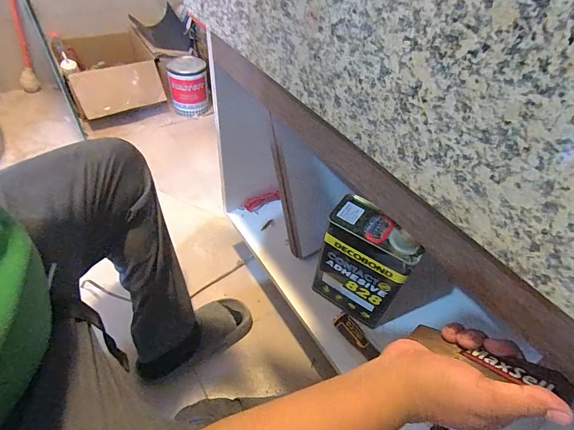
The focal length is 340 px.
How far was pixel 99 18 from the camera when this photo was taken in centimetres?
163.0

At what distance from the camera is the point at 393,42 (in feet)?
0.842

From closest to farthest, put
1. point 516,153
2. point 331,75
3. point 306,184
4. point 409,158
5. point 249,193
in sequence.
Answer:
point 516,153, point 409,158, point 331,75, point 306,184, point 249,193

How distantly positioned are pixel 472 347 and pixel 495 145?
19.9cm

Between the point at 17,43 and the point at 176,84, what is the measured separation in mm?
665

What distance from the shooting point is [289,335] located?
2.858 feet

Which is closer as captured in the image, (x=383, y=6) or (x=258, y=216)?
(x=383, y=6)

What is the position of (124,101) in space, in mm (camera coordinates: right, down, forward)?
(-641, -450, 1351)

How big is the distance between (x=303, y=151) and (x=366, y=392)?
1.764 ft

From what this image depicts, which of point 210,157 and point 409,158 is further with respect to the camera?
point 210,157

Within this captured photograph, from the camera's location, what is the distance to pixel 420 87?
0.252 metres

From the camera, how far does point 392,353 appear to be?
1.010ft

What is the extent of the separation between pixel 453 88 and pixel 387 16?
0.247ft

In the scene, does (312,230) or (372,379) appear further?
(312,230)

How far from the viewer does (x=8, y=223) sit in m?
0.323

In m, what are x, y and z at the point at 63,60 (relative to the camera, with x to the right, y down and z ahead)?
(-0.852, -0.589, 1.302)

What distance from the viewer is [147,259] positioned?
67.7 centimetres

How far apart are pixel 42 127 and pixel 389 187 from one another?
149.4 centimetres

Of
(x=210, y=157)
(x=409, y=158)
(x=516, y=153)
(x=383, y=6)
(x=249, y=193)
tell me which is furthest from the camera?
(x=210, y=157)

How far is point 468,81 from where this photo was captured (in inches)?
8.71

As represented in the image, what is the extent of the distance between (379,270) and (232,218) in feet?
1.452

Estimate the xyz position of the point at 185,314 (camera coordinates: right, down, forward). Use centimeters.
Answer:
(-22.0, 21.4, 73.9)

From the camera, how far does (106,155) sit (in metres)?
0.606
